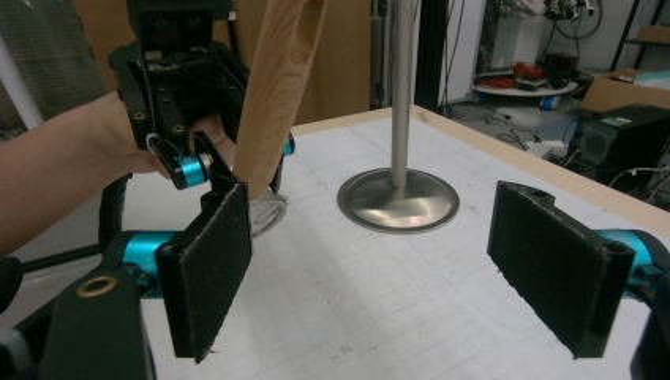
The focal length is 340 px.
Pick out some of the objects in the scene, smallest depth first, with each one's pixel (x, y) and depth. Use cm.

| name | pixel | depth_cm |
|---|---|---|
| metal stand | [394, 200] | 41.0 |
| black computer case | [606, 146] | 137.9 |
| cardboard box | [615, 89] | 212.3 |

